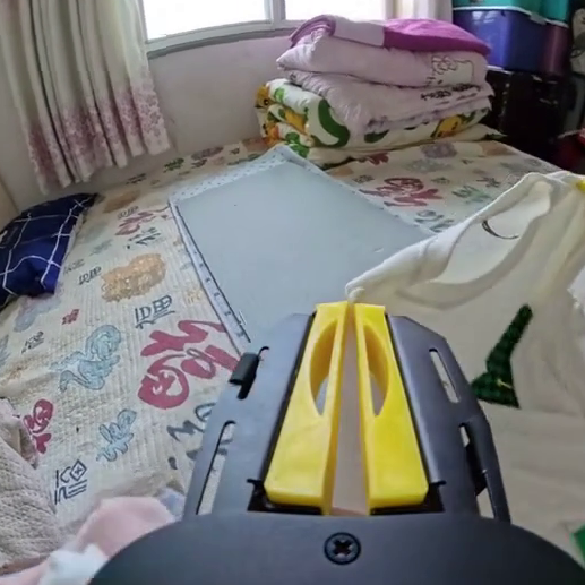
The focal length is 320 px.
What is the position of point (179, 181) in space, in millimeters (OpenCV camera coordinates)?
(-490, -462, 1278)

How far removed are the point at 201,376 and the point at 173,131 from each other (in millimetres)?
1370

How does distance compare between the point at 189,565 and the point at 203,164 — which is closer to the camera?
the point at 189,565

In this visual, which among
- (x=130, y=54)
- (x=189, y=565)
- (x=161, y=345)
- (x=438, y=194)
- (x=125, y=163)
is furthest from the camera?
(x=125, y=163)

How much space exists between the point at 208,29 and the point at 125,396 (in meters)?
1.649

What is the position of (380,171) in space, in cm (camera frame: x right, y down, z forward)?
(30.4, -43.6, 105.9)

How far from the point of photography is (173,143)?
1.462m

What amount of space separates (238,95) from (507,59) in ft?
4.708

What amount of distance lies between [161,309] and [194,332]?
12.0cm

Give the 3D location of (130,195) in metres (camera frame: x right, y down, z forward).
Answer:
(-0.721, -0.418, 1.288)

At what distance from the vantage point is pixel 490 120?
1.334m

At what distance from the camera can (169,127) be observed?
1402 millimetres

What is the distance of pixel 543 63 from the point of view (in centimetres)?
117.4

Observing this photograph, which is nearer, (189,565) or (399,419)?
(189,565)

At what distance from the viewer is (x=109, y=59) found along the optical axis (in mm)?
994

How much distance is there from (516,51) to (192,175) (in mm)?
1782

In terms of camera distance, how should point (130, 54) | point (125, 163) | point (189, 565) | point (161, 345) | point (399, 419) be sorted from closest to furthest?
point (189, 565) < point (399, 419) < point (161, 345) < point (130, 54) < point (125, 163)

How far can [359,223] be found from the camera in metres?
0.775

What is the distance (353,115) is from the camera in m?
0.932

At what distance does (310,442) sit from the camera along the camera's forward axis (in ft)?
0.232

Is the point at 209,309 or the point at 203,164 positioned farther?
the point at 203,164

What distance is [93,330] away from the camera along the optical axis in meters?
0.644

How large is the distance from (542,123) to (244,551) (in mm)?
2245
